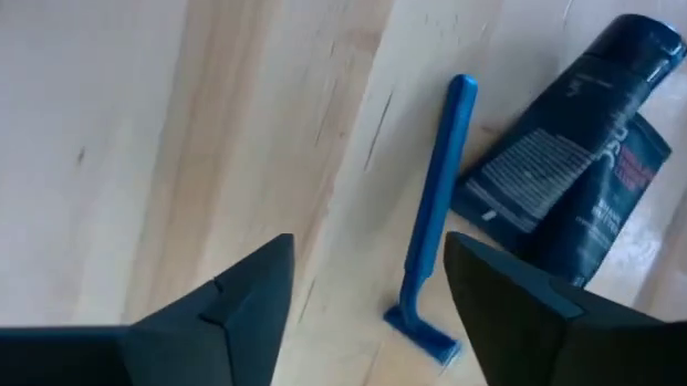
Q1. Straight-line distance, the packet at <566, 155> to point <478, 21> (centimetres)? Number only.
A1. 6.8

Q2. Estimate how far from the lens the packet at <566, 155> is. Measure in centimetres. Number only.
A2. 14.5

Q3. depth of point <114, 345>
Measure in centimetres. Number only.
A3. 3.4

